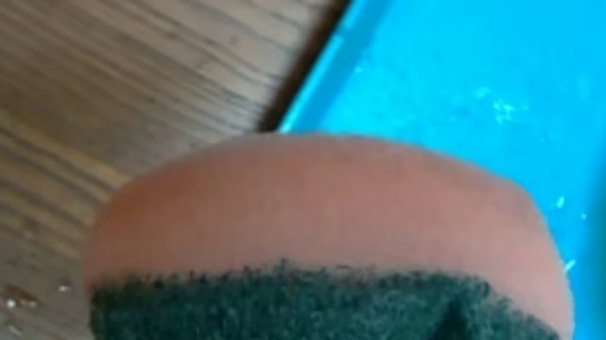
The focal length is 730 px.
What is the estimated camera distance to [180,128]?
24.1cm

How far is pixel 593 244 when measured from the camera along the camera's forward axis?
0.907 ft

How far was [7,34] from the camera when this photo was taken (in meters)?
0.227

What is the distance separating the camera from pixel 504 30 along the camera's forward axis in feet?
0.848

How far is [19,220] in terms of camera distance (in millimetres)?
234

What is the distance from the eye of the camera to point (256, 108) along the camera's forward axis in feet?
0.807

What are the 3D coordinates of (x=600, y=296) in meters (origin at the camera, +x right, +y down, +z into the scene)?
(0.116, 0.049, 0.280)

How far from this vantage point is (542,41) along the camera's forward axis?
10.31 inches

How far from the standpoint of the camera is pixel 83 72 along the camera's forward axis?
0.233m

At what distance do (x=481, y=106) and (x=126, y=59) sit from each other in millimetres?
123

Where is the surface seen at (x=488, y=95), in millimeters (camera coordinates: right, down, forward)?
(66, -26, 260)

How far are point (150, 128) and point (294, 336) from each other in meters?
0.187

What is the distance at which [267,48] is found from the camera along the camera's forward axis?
0.800 ft

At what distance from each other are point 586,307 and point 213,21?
0.177m

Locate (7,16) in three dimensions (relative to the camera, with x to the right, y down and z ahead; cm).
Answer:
(-9.1, -4.7, 22.7)

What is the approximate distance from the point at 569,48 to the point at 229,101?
0.405ft
